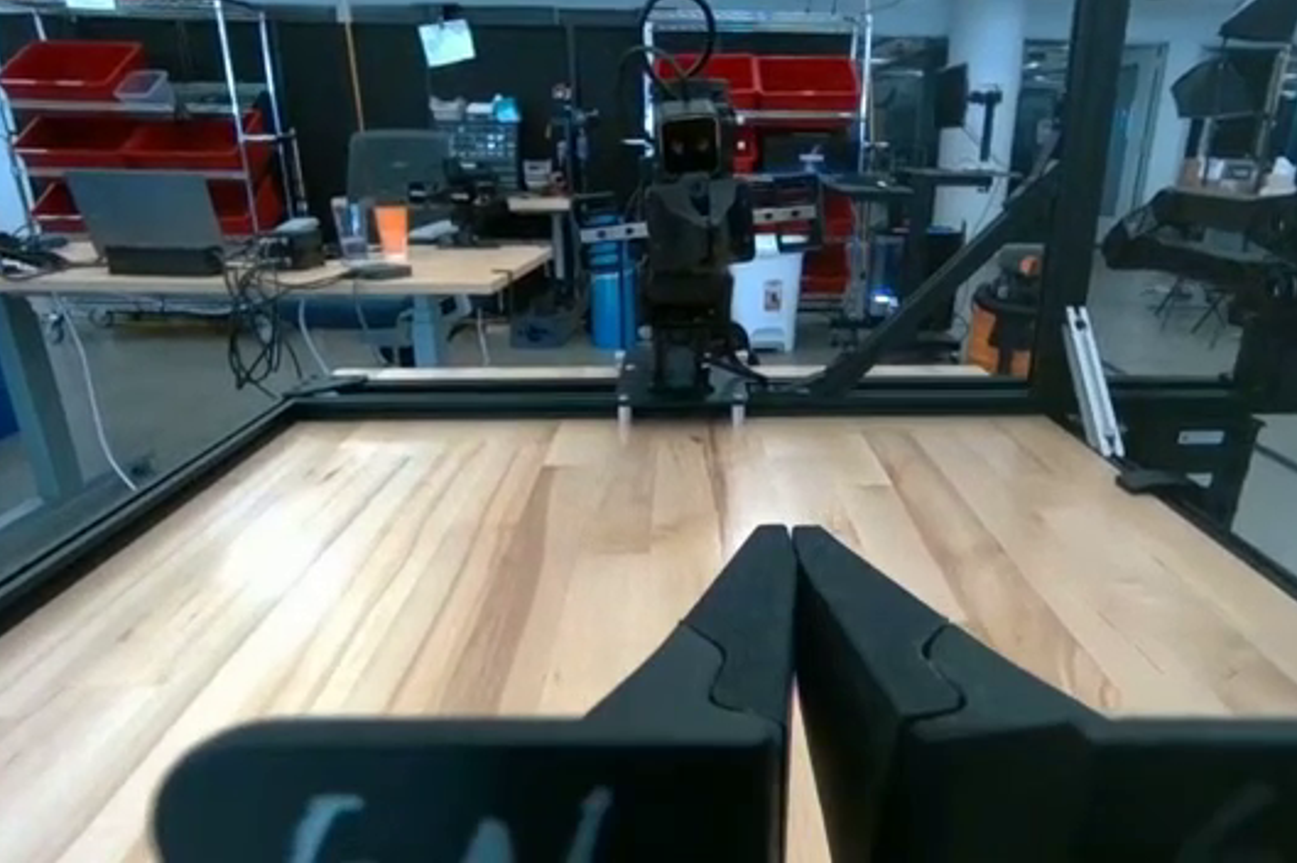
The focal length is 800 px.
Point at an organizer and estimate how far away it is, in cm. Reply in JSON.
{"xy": [57, 69], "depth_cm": 406.8}
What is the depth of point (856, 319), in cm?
404.4
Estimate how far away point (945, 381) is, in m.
0.818
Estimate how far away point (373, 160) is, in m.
2.835
